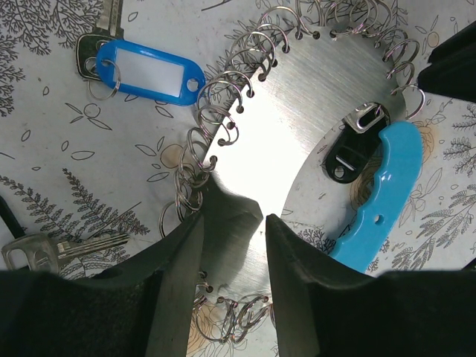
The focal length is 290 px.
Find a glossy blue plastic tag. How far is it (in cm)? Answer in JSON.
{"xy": [154, 74], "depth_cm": 13.3}
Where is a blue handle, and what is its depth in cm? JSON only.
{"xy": [355, 249], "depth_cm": 17.5}
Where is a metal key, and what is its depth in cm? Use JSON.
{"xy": [108, 30], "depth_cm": 12.7}
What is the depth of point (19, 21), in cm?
11.8
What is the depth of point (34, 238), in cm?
13.1
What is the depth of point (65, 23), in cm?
12.2
